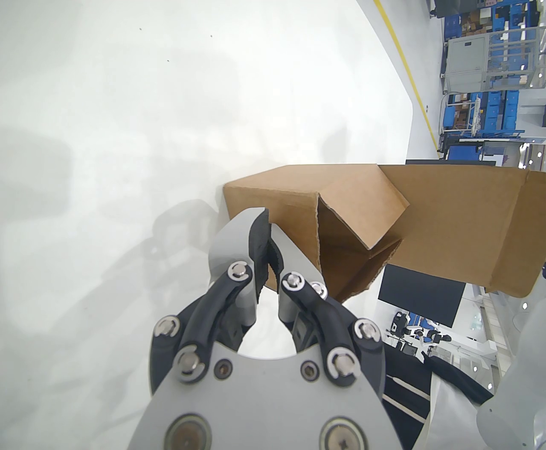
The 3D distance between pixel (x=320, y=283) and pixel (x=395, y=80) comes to 46.2 cm.
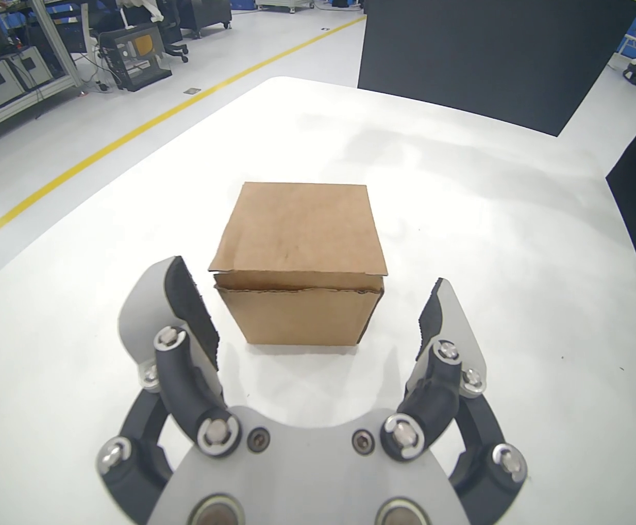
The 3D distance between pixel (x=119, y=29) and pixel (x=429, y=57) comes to 268.8 cm.
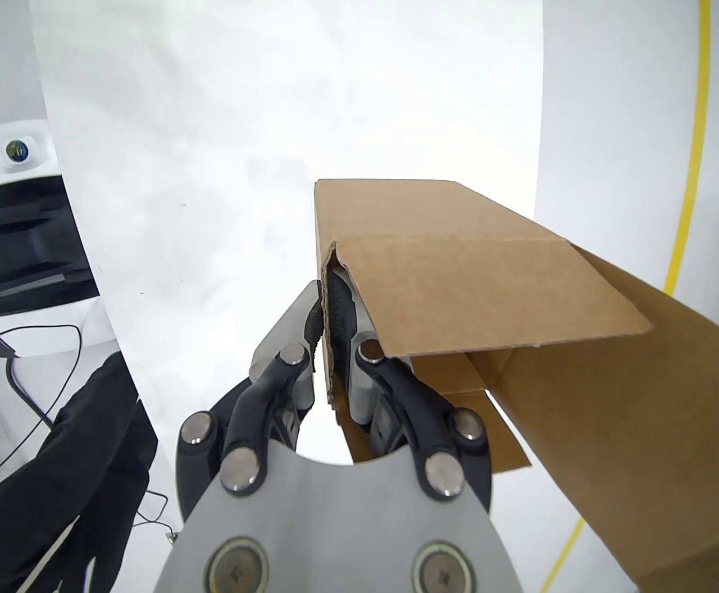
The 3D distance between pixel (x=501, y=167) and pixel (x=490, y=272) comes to 33.8 cm.
